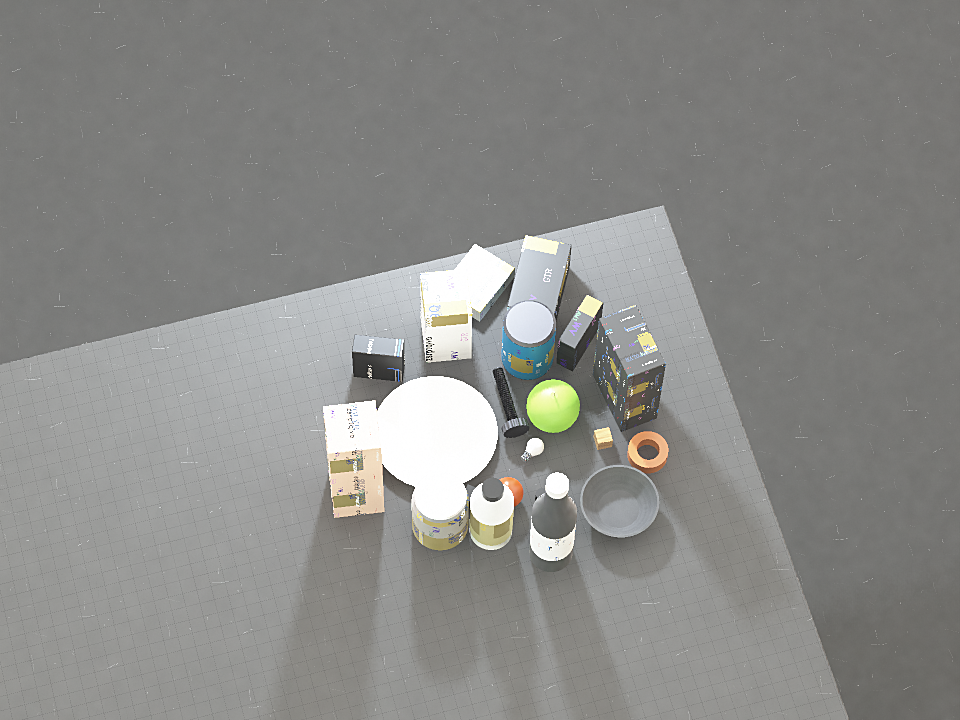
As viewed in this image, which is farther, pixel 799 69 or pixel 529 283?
pixel 799 69

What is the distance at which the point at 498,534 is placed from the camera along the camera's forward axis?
11.871ft

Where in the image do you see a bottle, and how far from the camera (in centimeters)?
(553, 526), 351.8 centimeters

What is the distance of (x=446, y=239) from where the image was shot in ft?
15.839

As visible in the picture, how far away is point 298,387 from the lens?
148.49 inches

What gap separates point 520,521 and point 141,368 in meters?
0.586

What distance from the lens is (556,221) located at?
15.905 ft

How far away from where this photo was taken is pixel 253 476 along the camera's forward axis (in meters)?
3.708

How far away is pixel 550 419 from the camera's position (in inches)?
145.40

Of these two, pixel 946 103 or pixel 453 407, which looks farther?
pixel 946 103

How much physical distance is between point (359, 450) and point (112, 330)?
52.96 inches

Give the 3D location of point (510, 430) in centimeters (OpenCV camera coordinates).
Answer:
(4.3, 9.8, 371.5)

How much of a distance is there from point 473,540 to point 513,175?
1.361 metres

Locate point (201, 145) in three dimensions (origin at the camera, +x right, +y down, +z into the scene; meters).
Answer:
(-0.514, -0.396, 4.911)

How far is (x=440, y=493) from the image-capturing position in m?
3.585

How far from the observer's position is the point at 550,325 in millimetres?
3697

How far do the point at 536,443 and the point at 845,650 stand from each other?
39.73 inches
